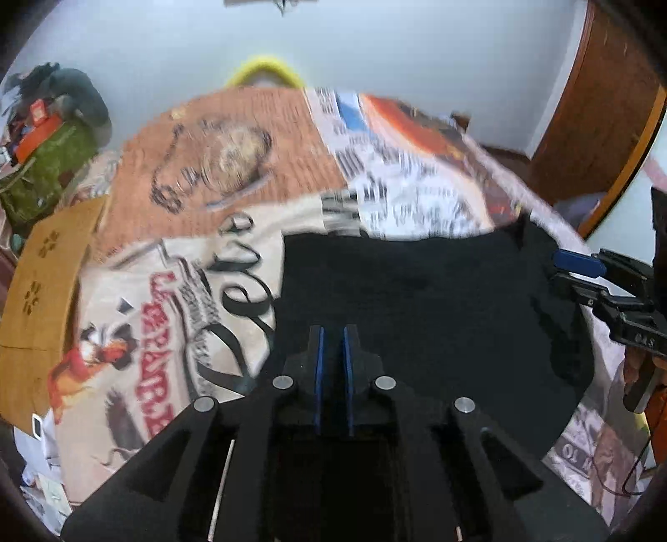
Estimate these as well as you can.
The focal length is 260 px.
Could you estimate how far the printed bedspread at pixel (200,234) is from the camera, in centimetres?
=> The camera sees the printed bedspread at pixel (200,234) at a depth of 31.9 centimetres.
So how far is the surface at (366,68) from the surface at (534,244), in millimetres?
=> Measured in 3D, the distance from the surface at (366,68) to the surface at (534,244) is 1250 millimetres.
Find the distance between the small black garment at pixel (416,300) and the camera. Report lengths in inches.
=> The camera sees the small black garment at pixel (416,300) at a depth of 6.9 inches.
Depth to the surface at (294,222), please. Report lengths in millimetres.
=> The estimated depth of the surface at (294,222) from the camera is 265 millimetres.
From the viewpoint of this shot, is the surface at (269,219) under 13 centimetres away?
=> No
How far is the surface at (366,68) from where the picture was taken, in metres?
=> Seen from the camera, the surface at (366,68) lies at a depth of 0.986 metres.
